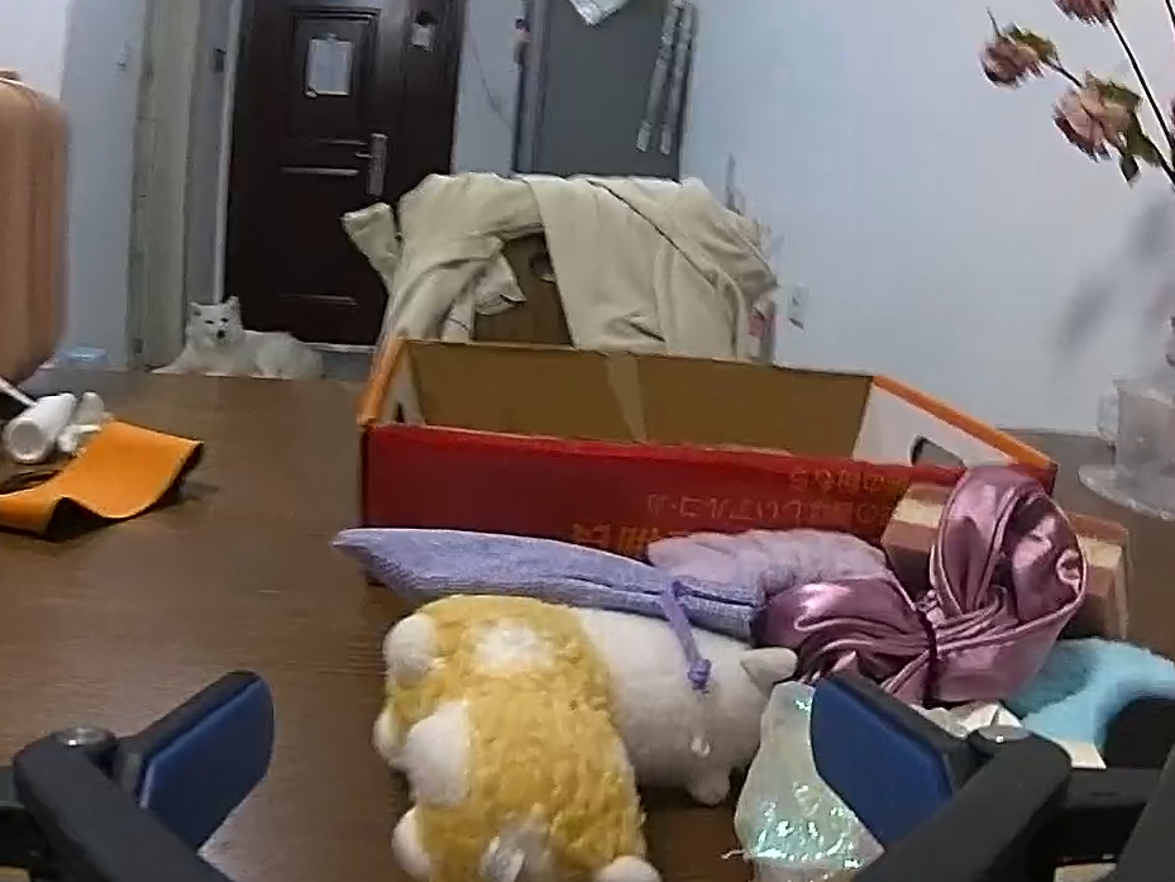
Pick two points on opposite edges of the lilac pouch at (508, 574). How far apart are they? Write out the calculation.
Real size ≈ 13.6 cm
Edges: (344, 553), (762, 607)
Apparent size = √((762 − 344)² + (607 − 553)²) = 421 px
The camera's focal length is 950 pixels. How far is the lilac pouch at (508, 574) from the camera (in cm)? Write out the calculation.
Depth = focal length × real size / apparent size = 950 × 13.6 / 421 = 30.7 cm
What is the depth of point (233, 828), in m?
0.231
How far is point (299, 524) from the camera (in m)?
0.446
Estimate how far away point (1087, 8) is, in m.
0.723
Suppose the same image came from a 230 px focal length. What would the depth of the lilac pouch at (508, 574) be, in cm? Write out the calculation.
Depth = focal length × real size / apparent size = 230 × 13.6 / 421 = 7.4 cm
